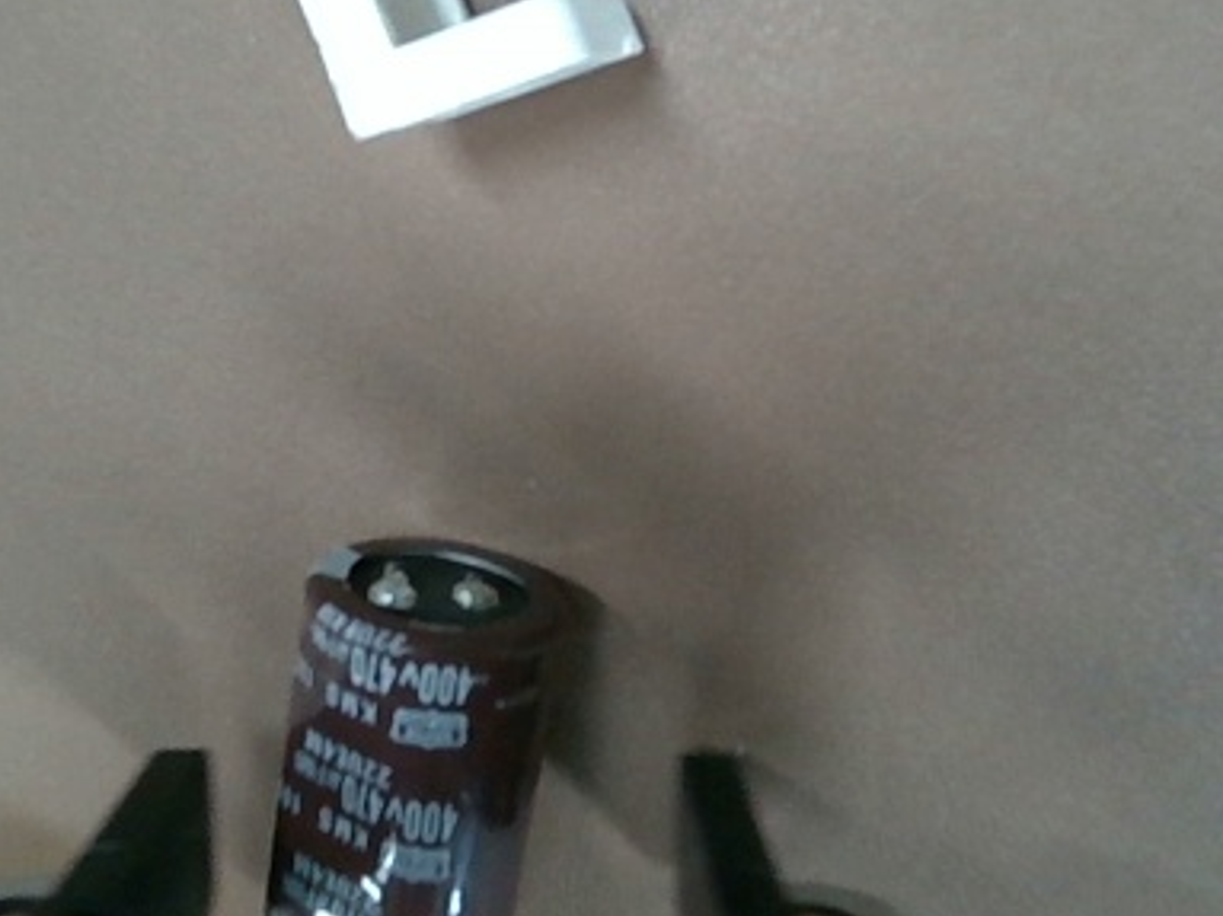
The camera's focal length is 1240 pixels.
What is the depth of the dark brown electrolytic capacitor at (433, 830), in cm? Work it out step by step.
Actual size ≈ 2.8 cm
Opposite edges: (278, 801), (523, 848)
Size in pixels = √((523 − 278)² + (848 − 801)²) = 249 px
Depth = focal length × actual size / size in pixels = 1240 × 2.8 / 249 = 13.9 cm
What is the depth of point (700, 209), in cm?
14.0
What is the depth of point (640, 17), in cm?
13.7
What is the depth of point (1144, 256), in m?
0.13
